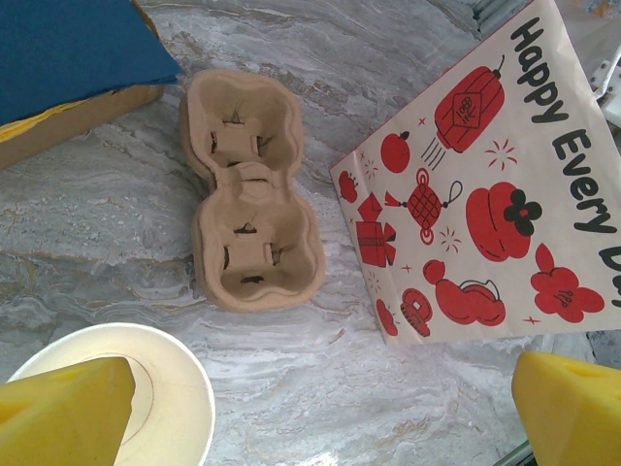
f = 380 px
Q: What's the along-axis gap between the gripper tips and the brown cup carrier seen at (259, 261)? Roughly is fine. Spell it out.
A: twenty-four centimetres
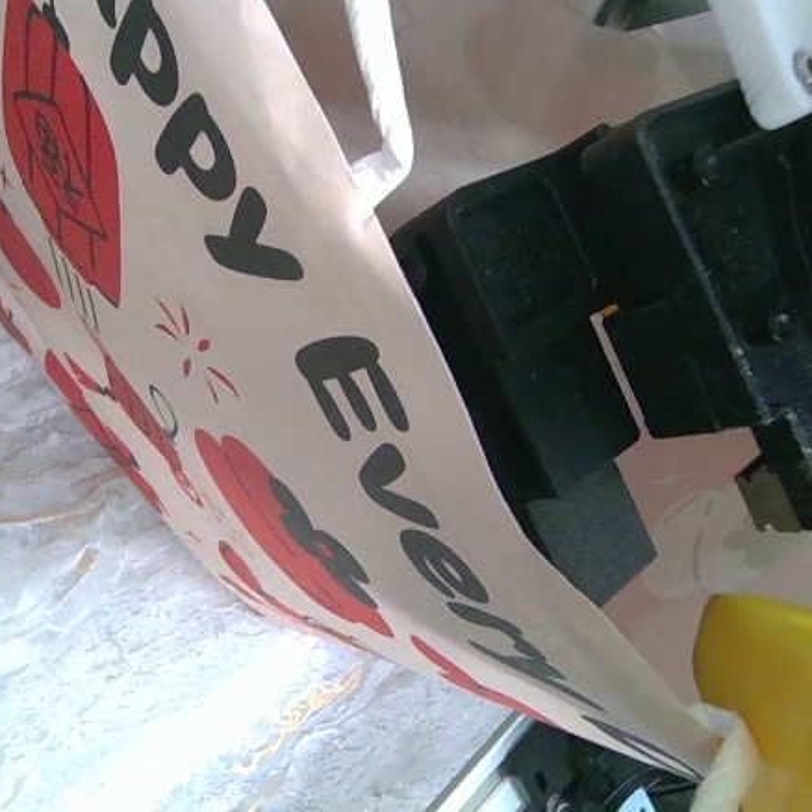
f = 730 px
Q: What's the along-axis gap between the gripper tips and the bag seen at (119, 28)? Roughly is fine. Spell it out.
A: three centimetres
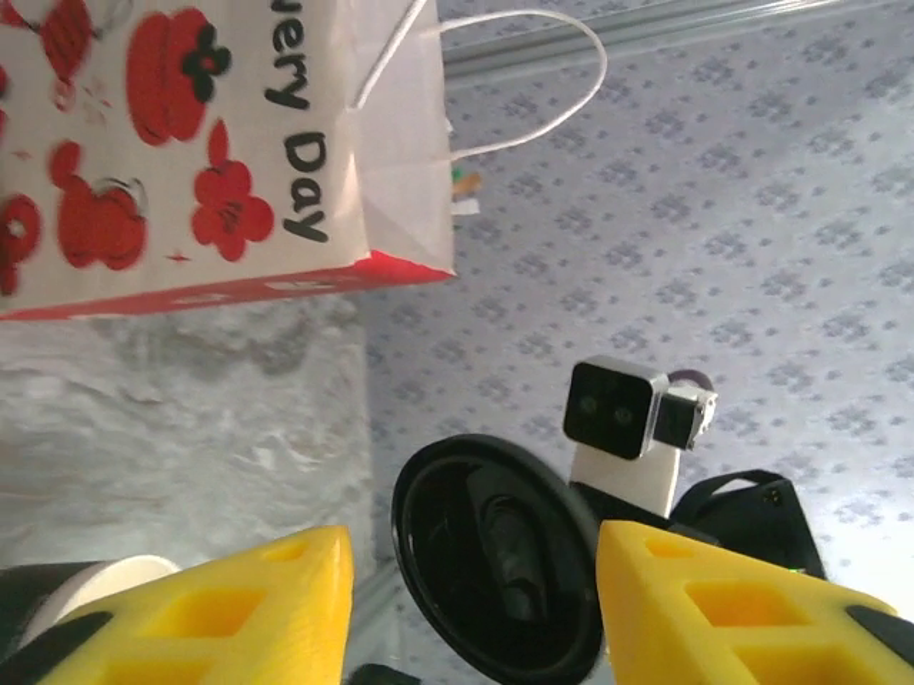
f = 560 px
Q: What's the along-axis gap between the gripper tips and the black lid seen at (493, 535)? Roughly is fine. Spell it out.
A: eight centimetres
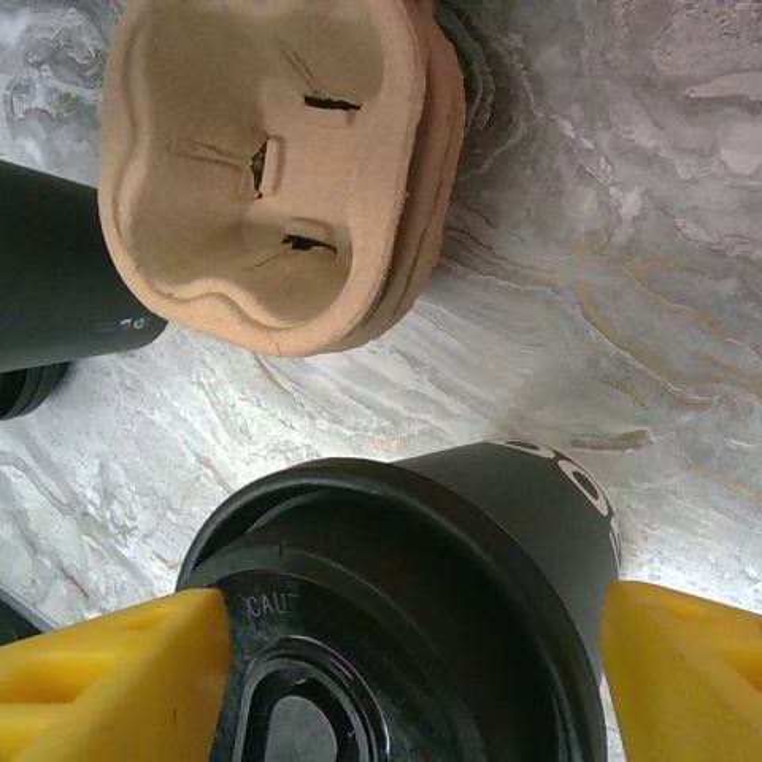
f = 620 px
Q: What's the along-axis gap between the gripper tips and the brown pulp cup carrier seen at (284, 134)? Roughly is fine. Spell it out.
A: fifteen centimetres
